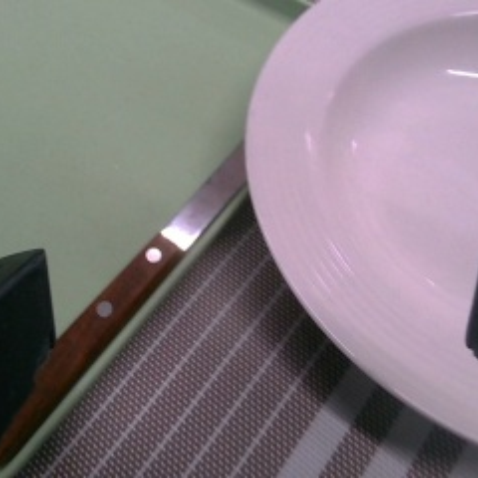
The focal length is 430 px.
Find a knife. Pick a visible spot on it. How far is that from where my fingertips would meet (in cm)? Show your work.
Where the fingertips would meet: pixel (252, 271), depth ~ 11.2 cm
Knife: pixel (80, 345), depth ~ 15.9 cm
Forward = object depth - fingertip depth = 15.9 - 11.2 = 4.7 cm
Right of the fingertips ~ -5.9 cm
Down from the fingertips ~ 3.1 cm
Distance = sqrt(forward**2 + right**2 + down**2) = sqrt(4.7**2 + (-5.9)**2 + 3.1**2) = 8.2 cm
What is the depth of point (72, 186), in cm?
19.7
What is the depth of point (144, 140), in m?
0.20
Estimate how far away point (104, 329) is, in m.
0.16
